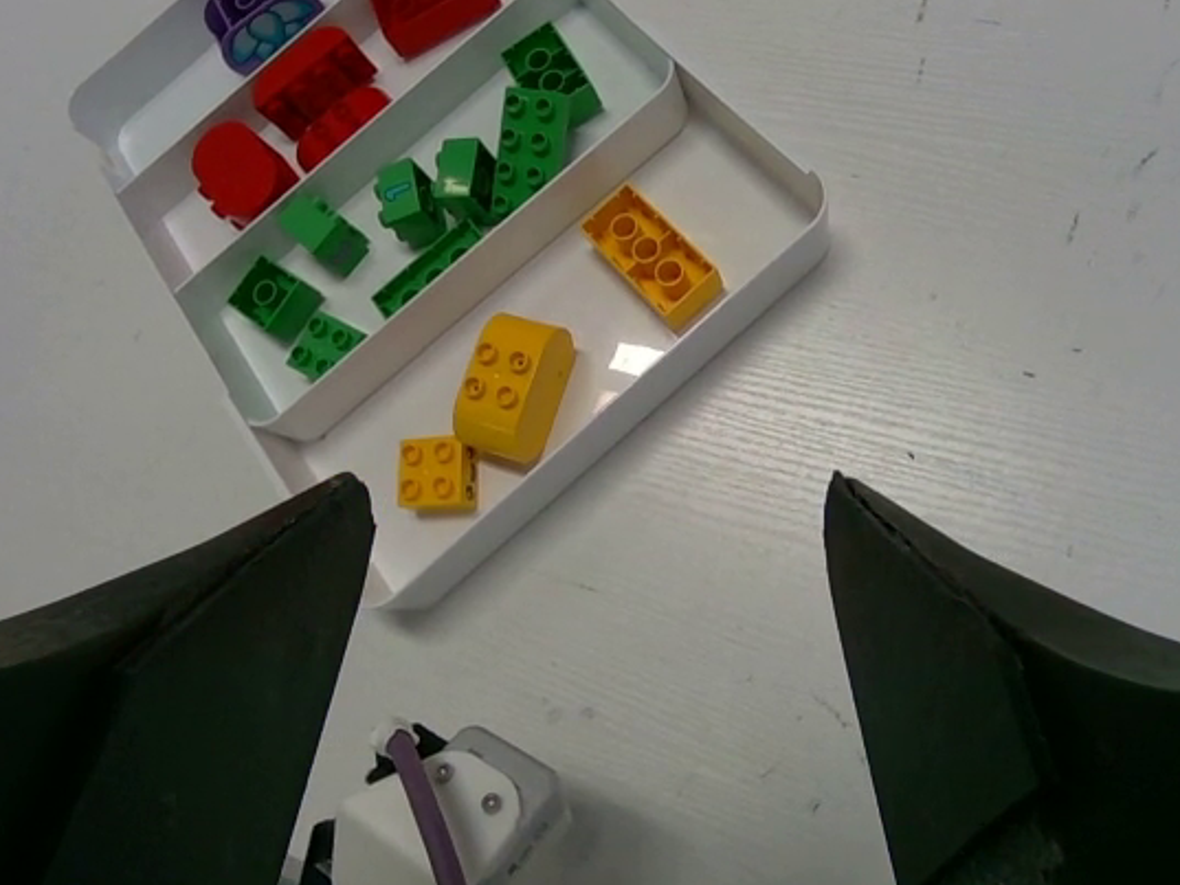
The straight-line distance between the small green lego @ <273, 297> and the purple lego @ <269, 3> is 16.4 centimetres.
